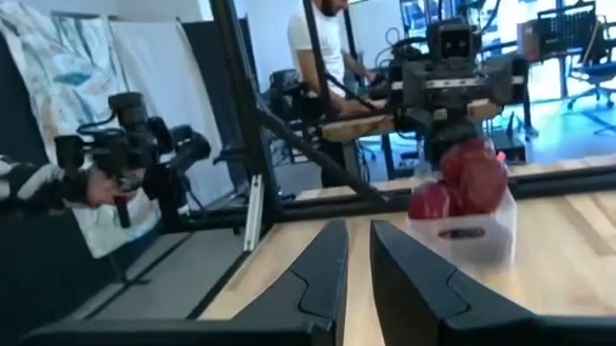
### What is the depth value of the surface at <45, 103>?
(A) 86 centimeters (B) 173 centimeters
B

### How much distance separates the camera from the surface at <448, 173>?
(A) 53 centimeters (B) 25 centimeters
A

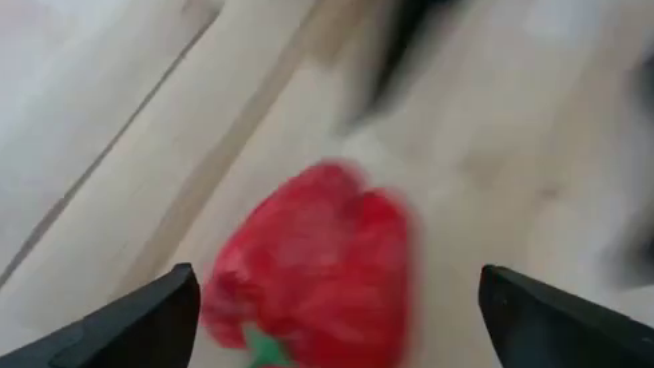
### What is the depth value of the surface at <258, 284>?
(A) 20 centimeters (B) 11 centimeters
B

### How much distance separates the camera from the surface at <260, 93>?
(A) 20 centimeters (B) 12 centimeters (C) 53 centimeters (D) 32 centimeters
A

